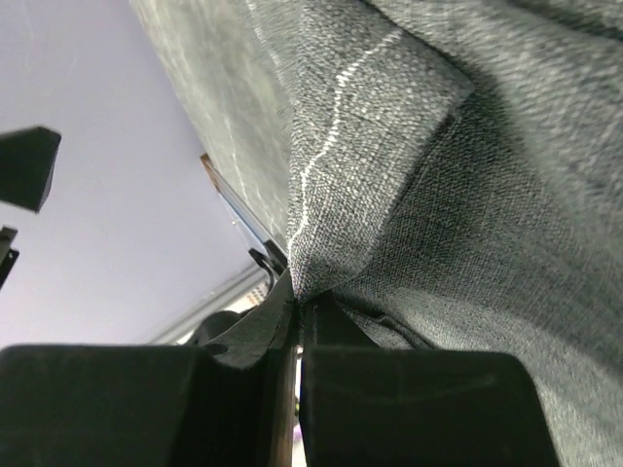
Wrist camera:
Pixel (119, 306) has a depth from the camera of 67 cm.
Pixel (391, 139) and pixel (309, 156) are 2 cm apart.
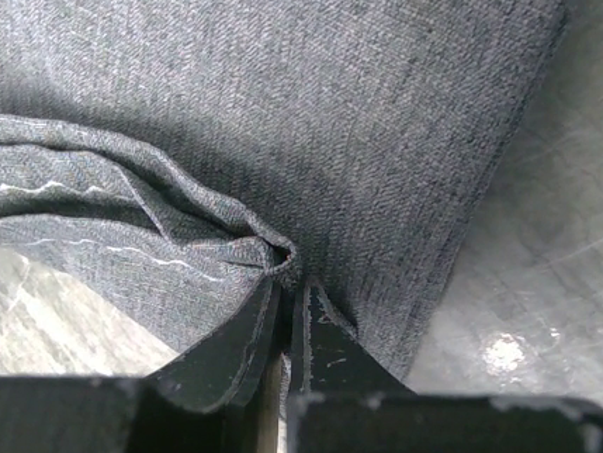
Pixel (347, 72) has a depth from the camera of 14 cm.
Pixel (51, 235) and pixel (520, 251) are 17 cm apart.
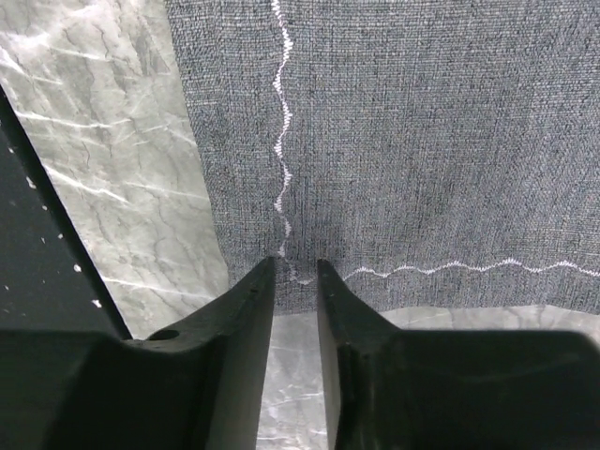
Pixel (421, 233) has a depth from the camera of 16 cm.
Pixel (305, 335) and pixel (421, 233) are 8 cm apart.
